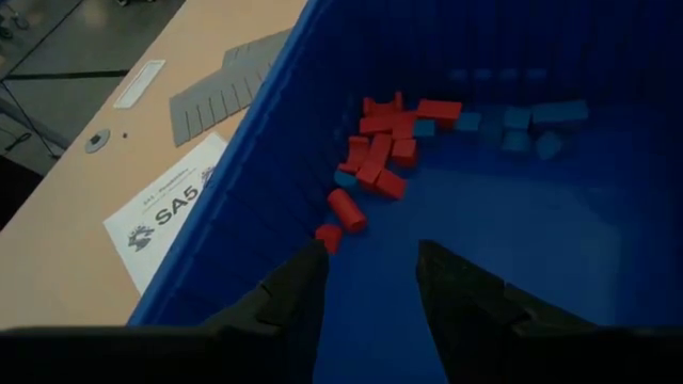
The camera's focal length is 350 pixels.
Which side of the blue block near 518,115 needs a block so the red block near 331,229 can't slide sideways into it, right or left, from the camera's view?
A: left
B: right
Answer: A
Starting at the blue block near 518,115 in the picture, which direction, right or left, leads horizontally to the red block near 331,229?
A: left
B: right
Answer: A
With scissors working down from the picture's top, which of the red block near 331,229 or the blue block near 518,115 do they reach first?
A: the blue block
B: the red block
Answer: A
